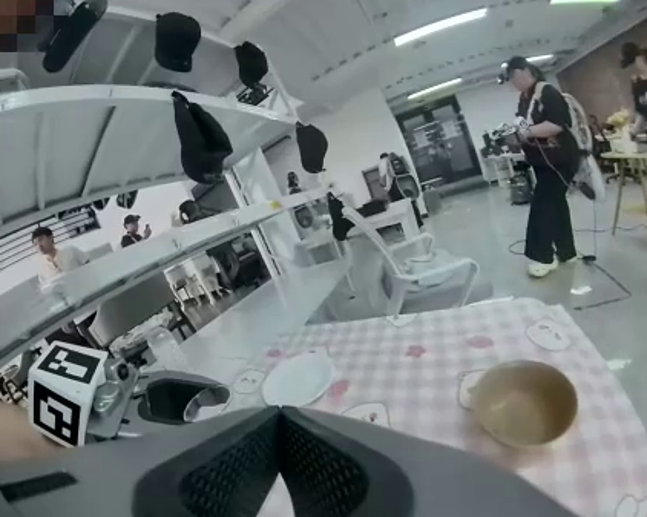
From the camera, how far is the plate? Use meters.
Answer:
0.423
Roughly how far is the point at (428, 100) from the point at (143, 295) in the actual scene? Use meters.
Answer:
5.979
